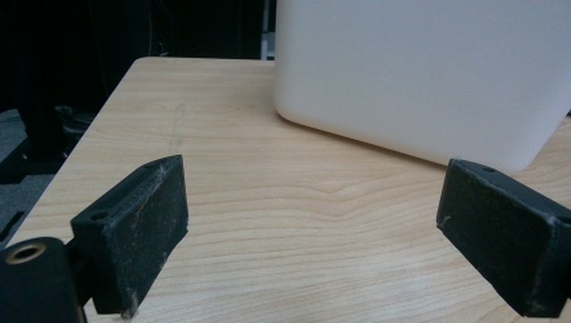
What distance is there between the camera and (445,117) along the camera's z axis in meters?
0.233

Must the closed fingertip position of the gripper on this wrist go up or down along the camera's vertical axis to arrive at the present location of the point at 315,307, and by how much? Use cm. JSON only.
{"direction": "down", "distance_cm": 6.7}

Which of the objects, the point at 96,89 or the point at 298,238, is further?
the point at 96,89

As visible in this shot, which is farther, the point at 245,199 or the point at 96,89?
the point at 96,89

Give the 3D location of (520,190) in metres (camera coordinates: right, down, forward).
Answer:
(0.059, 0.007, 0.073)

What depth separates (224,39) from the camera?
1.421 meters

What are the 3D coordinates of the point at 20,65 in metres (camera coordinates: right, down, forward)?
(-0.792, -0.290, 0.869)

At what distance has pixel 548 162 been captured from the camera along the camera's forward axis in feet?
0.965

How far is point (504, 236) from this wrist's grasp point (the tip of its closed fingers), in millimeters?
62

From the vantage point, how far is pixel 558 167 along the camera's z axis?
11.30 inches

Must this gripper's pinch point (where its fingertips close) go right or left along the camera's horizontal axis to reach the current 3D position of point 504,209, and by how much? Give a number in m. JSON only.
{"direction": "right", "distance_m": 0.044}

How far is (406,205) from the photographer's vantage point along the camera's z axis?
0.220 metres

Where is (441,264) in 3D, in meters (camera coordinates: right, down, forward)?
(0.095, 0.063, 0.177)

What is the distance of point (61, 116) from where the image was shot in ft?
3.276

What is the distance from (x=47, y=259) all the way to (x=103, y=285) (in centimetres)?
1.3

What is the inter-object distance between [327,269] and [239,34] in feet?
4.786

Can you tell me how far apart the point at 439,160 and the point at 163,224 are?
0.244m

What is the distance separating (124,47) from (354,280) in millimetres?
1063

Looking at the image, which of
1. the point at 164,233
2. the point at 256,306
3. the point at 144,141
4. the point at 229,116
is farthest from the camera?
the point at 229,116

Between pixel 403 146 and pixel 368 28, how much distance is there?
105 mm

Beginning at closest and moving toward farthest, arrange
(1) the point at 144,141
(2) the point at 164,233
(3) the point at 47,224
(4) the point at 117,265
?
(4) the point at 117,265
(2) the point at 164,233
(3) the point at 47,224
(1) the point at 144,141

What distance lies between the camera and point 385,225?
0.661 feet

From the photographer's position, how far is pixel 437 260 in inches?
7.07

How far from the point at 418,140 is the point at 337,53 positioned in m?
0.102

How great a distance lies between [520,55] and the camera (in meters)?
0.192

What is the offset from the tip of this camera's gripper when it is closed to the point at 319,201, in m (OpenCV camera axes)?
(0.016, 0.021, 0.102)
